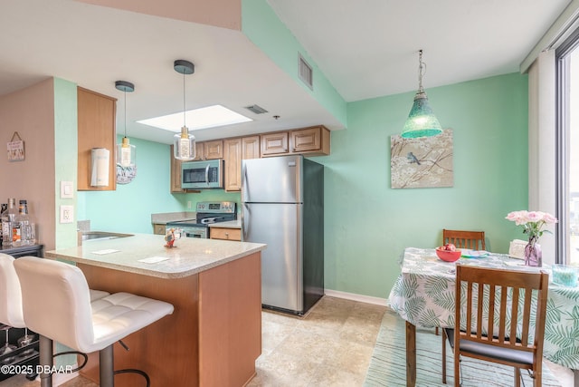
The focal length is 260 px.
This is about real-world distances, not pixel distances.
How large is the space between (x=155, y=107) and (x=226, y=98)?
0.78m

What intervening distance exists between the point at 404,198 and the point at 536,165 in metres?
1.15

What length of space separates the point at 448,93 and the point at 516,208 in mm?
1359

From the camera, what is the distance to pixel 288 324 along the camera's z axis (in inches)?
104

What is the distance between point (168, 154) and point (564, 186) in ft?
15.8

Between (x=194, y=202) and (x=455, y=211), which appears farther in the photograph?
(x=194, y=202)

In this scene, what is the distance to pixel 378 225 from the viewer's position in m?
3.13

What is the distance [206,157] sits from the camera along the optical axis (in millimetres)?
3854

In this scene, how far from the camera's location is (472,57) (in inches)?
88.4

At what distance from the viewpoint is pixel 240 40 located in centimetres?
138

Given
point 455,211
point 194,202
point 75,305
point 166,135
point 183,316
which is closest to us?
point 75,305

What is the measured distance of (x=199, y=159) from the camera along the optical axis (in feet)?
12.8

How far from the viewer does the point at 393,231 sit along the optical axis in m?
3.04

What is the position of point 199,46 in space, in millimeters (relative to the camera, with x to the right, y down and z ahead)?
(-512, -833, 1456)

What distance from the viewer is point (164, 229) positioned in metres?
3.90

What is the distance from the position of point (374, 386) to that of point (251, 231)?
1.89 metres

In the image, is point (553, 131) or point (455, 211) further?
point (455, 211)

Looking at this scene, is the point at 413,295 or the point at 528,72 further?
the point at 528,72

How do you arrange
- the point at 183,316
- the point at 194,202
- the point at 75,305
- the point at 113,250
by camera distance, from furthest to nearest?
1. the point at 194,202
2. the point at 113,250
3. the point at 183,316
4. the point at 75,305

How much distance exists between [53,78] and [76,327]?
175cm

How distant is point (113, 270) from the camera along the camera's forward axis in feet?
5.76

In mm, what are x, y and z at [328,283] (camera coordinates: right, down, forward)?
(526, 1198, 3426)

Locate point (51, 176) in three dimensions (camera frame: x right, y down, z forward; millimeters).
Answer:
(-1702, -123, 1829)
